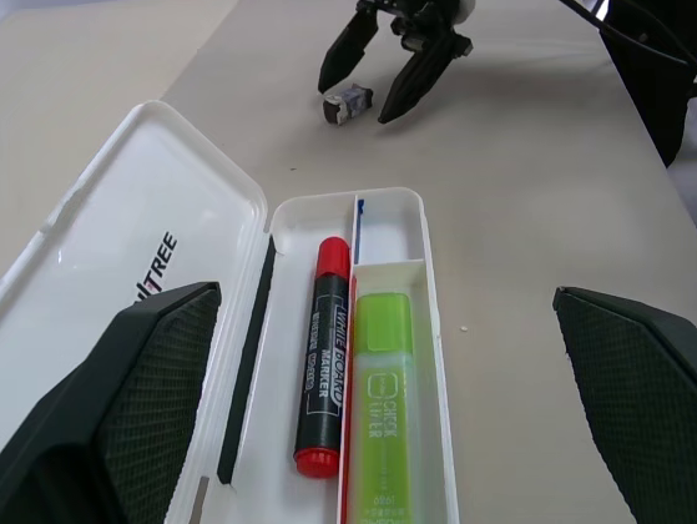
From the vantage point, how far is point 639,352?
0.073m

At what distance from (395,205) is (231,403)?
146 millimetres

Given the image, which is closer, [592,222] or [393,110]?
[592,222]

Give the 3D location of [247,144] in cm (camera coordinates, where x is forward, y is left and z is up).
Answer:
(37.3, 7.6, 8.9)

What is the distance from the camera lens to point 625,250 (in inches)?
9.67

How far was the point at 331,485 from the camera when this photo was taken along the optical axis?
190mm

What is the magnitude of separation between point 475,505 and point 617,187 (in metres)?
0.201

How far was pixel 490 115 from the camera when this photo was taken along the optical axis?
0.348m

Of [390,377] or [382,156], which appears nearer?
[390,377]

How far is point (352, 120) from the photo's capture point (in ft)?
1.224

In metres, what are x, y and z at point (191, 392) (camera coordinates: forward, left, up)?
(0.084, 0.027, -0.022)

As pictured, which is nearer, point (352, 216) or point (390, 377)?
point (390, 377)

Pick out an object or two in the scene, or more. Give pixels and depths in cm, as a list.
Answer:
- lime-green highlighter (387, 422): 19.1 cm
- red marker (321, 356): 21.7 cm

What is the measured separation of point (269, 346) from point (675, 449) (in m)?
0.194

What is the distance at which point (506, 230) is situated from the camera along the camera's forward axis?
10.49 inches

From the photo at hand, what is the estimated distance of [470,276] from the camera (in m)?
0.248

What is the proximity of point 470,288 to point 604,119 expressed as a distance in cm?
17.9

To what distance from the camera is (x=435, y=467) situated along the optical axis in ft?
0.599
